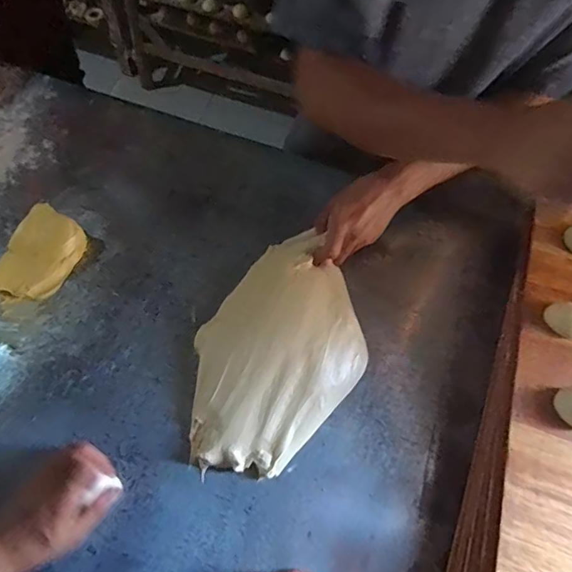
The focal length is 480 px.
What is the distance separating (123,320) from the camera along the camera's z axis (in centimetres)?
58.9

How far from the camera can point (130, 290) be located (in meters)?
0.604

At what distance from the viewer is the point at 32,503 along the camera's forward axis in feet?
1.476

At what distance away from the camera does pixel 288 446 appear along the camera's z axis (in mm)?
538

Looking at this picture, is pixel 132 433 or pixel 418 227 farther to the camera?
pixel 418 227

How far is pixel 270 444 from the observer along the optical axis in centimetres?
53.1

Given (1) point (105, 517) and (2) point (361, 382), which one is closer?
(1) point (105, 517)

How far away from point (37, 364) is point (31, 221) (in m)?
0.187

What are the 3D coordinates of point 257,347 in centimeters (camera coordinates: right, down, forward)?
(-3.4, 7.1, 55.6)

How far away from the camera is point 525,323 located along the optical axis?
0.584 metres

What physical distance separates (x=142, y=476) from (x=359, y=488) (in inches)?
9.62

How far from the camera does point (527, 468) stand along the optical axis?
50.4 centimetres

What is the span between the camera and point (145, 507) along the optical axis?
50.9 cm

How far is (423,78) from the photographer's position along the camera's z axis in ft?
2.051

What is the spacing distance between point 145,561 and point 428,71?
656mm

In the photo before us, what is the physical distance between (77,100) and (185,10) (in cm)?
111.8

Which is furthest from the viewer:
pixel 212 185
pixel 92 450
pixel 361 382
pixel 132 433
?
pixel 212 185

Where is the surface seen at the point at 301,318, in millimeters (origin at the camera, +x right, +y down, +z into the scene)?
(17, 39, 575)

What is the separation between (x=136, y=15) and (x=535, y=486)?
6.047 ft

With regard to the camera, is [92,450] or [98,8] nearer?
[92,450]

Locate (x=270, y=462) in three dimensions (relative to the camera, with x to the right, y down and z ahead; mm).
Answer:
(-19, 196, 528)

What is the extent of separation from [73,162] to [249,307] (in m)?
0.357

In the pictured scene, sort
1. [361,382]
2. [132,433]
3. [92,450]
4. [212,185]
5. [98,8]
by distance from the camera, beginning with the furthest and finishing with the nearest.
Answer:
[98,8] > [212,185] > [361,382] > [132,433] > [92,450]
